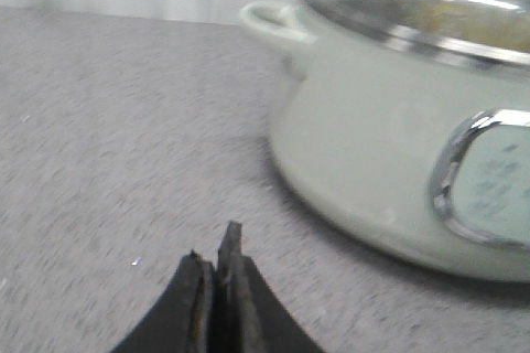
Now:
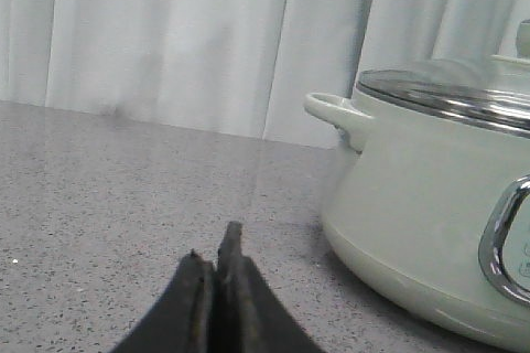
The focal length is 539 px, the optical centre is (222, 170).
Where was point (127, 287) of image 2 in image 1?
[64, 241]
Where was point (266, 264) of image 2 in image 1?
[214, 193]
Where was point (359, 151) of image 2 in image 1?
[303, 78]
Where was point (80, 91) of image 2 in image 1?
out of view
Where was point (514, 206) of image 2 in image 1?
[464, 147]
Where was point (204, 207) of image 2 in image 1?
[148, 126]
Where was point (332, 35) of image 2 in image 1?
out of view
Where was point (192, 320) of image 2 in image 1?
on the gripper
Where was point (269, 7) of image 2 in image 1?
out of view
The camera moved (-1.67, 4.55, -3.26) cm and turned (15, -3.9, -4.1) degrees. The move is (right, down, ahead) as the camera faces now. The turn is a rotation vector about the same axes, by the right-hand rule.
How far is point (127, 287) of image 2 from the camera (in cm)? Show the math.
Match in image 1: (64, 241)
Lens distortion: small
Without the rotation = (64, 241) rotated by (-15, 3.9, 4.1) degrees = (84, 379)
Shift in y = 379 - 287 = 92 px
Pixels from centre = 379 - 170 = 209 px
Depth = (focal length * move down - pixels from centre * move ahead) / shift = (539 * 4.55 - 209 * (-3.26)) / 92 = (2452.45 - (-681.34)) / 92 = 3133.79 / 92 = 34.1 cm
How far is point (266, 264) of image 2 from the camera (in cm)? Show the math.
Match in image 1: (214, 193)
Lens distortion: small
Without the rotation = (214, 193) rotated by (-15, 3.9, 4.1) degrees = (244, 340)
Shift in y = 340 - 264 = 76 px
Pixels from centre = 340 - 170 = 170 px
Depth = (focal length * move down - pixels from centre * move ahead) / shift = (539 * 4.55 - 170 * (-3.26)) / 76 = (2452.45 - (-554.2)) / 76 = 3006.65 / 76 = 39.6 cm
